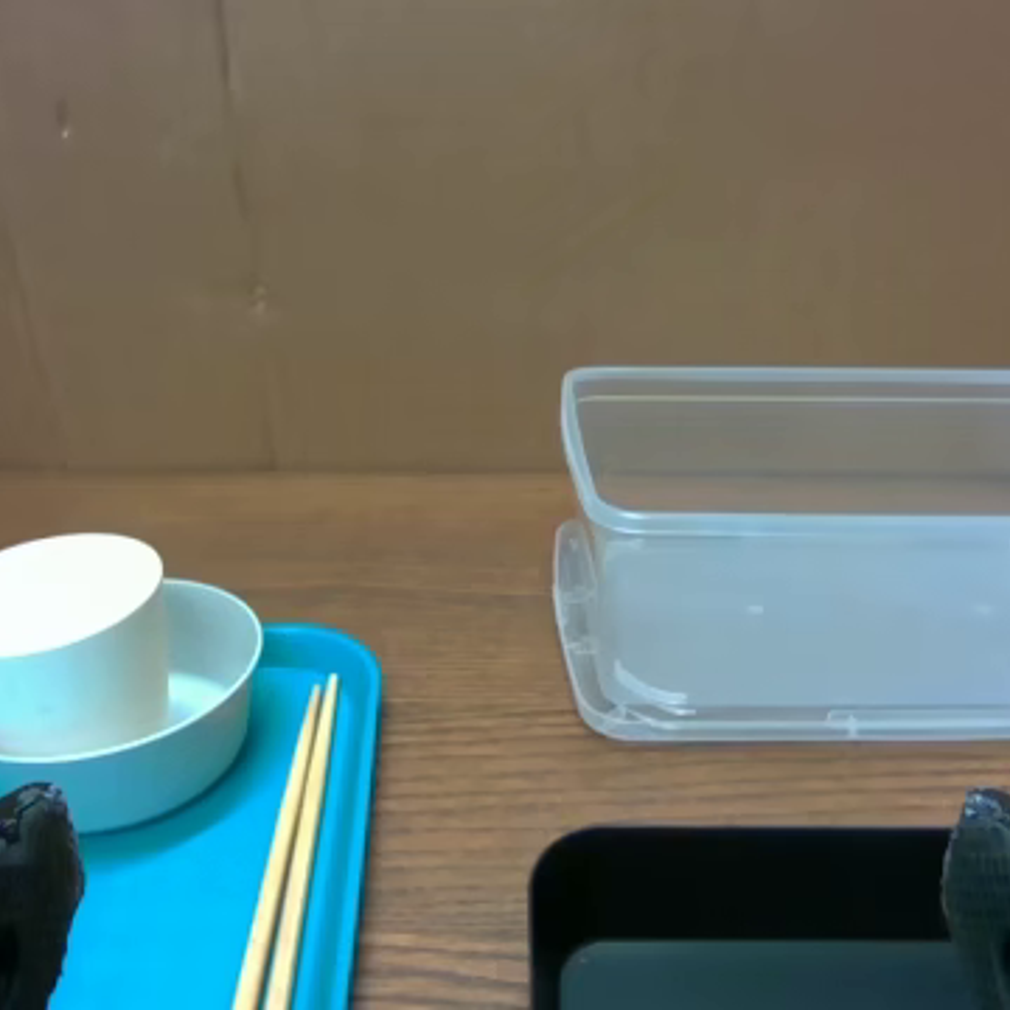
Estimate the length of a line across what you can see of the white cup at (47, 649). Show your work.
True span ~ 8.0 cm
Opposite edges: (36, 541), (59, 753)
Span in pixels = sqrt((59 - 36)**2 + (753 - 541)**2) = 213 px
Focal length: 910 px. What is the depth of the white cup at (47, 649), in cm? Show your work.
Depth = focal length * true span / span in pixels = 910 * 8.0 / 213 = 34.2 cm
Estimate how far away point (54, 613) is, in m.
0.317
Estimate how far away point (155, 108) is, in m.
0.536
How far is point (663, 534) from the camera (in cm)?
34.3
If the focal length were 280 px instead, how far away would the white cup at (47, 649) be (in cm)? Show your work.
Depth = focal length * true span / span in pixels = 280 * 8.0 / 213 = 10.5 cm
